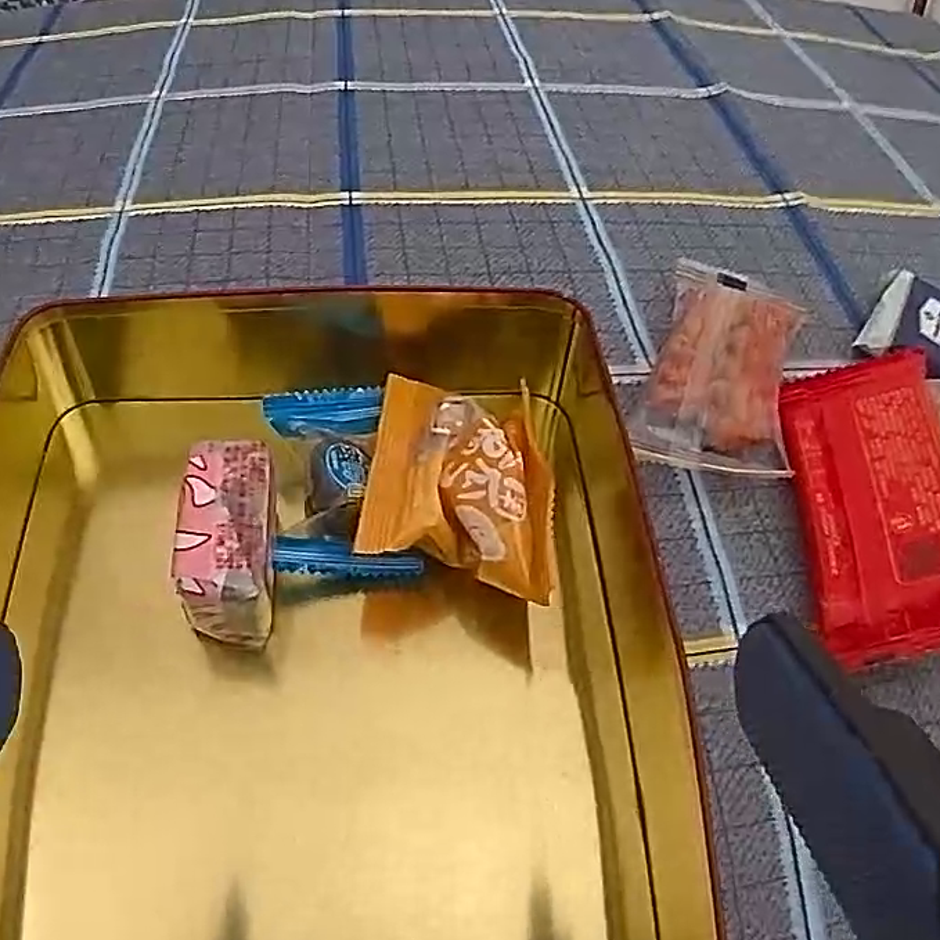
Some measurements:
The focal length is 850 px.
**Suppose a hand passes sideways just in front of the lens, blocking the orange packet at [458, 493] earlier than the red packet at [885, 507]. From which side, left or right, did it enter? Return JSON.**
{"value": "left"}

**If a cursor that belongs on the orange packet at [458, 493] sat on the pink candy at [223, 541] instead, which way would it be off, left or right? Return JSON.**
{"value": "left"}

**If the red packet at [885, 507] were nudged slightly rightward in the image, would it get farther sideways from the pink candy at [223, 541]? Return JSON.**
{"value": "yes"}

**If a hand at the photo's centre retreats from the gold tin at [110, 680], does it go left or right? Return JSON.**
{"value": "right"}

